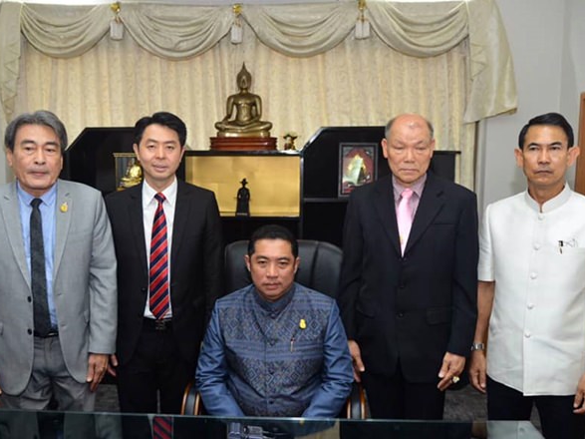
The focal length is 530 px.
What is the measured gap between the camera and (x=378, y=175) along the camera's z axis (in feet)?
13.2

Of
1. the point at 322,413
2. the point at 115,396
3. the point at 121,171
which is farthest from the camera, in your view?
the point at 121,171

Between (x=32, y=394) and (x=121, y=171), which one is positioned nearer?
(x=32, y=394)

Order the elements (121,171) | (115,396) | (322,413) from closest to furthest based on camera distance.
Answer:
(322,413) < (115,396) < (121,171)

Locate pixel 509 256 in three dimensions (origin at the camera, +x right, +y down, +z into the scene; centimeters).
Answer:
(78, 13, 193)

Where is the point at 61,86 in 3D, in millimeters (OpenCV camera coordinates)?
(-1975, -1136, 4527)

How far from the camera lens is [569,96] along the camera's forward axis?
153 inches

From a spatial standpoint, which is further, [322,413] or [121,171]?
[121,171]

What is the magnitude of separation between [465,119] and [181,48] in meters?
2.31

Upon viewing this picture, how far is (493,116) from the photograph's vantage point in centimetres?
408

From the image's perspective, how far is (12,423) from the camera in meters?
1.54

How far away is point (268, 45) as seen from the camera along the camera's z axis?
4.26 m

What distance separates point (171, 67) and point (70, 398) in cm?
322

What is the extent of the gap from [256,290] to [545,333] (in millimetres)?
1026

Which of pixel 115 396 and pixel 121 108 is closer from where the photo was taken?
pixel 115 396

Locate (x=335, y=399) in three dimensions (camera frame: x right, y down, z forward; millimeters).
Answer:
(147, 618, 1830)

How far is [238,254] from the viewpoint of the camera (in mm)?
2261

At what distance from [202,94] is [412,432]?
361 cm

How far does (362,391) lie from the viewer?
75.7 inches

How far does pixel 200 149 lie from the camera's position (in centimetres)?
456

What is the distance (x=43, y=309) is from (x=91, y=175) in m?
2.50

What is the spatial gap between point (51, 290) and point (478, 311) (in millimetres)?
1565

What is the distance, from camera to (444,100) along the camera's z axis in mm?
4431
